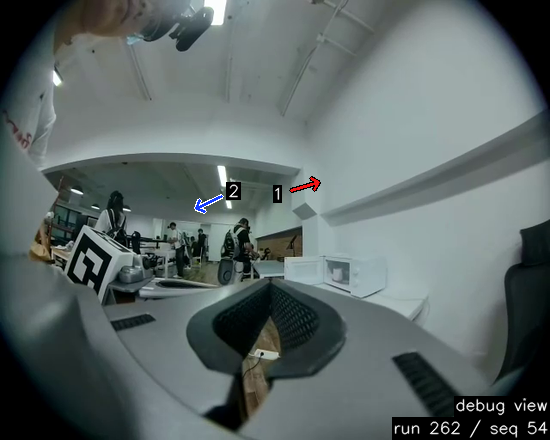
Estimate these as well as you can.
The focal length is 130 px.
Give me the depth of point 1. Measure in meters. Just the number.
1.59
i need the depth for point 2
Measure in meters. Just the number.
5.28
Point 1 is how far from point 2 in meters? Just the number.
5.47
